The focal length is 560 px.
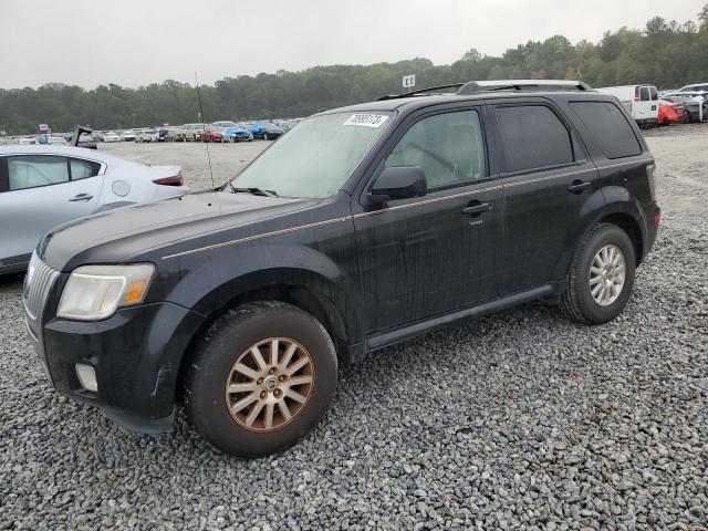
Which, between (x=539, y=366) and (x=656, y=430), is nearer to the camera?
(x=656, y=430)

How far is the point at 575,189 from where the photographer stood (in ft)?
12.9

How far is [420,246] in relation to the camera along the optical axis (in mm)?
3244

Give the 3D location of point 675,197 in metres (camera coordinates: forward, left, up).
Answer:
(9.71, -5.61, 1.19)

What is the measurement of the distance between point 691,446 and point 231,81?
76.9m

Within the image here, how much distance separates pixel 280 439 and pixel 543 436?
4.48ft

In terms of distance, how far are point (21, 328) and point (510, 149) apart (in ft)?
14.1

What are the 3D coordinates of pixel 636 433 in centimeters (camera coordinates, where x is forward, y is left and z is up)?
(288, -147, -87)

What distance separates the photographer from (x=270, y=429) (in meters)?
2.80

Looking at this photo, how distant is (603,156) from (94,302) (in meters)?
3.58

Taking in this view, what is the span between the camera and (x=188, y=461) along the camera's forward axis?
287cm

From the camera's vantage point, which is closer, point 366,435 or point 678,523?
point 678,523

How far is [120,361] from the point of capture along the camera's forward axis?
2.47 metres

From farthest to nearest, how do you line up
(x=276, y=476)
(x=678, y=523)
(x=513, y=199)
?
1. (x=513, y=199)
2. (x=276, y=476)
3. (x=678, y=523)

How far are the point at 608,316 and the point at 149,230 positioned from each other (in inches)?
133

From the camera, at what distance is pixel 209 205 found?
3.26 meters

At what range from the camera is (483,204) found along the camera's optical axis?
3.48 metres

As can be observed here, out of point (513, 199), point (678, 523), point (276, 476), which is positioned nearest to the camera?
point (678, 523)

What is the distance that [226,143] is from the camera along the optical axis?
40188mm

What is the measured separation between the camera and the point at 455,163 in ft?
11.4

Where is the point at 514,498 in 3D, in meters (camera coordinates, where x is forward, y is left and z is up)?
(2.46, -0.71, -1.03)

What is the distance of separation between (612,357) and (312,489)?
7.53ft

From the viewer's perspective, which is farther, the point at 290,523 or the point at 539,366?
the point at 539,366
